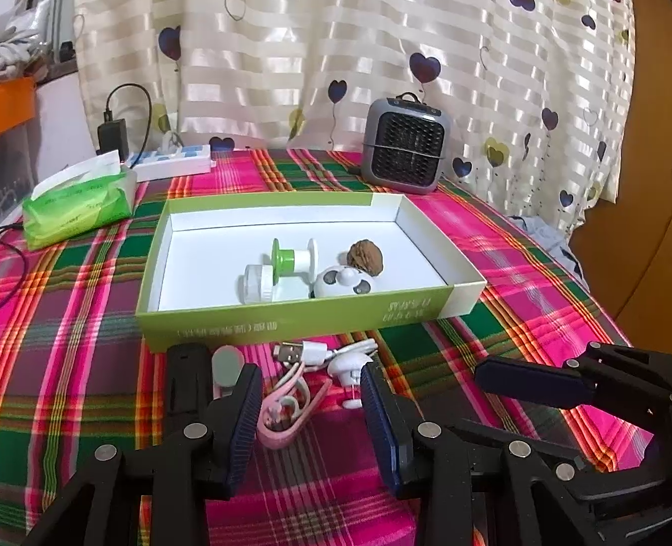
Is the white round toy at [345, 283] out past 0.41 metres from the camera?

no

Which is further off, the grey heater at [406, 145] or the plaid cloth at [60, 378]?

Probably the grey heater.

Give the depth of the walnut at [365, 255] relative to the camera. [m]

The depth is 0.235 metres.

How much greater is the camera distance to the white cap at [256, 283] than to the pink strap at [283, 416] in m?

I'd say 0.053 metres.

Find which of the power strip at [170, 162] and the green box at [311, 313] lies farther from the camera.

That would be the power strip.

